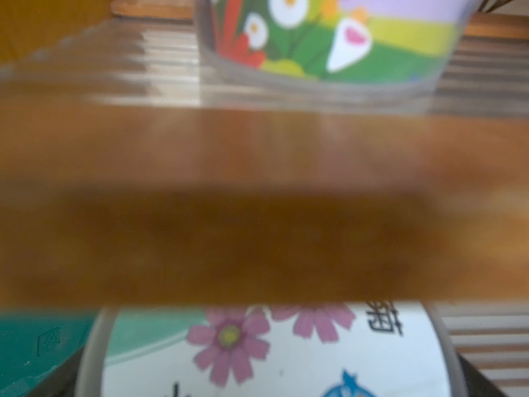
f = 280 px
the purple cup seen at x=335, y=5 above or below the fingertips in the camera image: above
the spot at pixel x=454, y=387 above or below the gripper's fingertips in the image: below
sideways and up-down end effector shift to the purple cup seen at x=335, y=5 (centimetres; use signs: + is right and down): (0.9, -9.0)
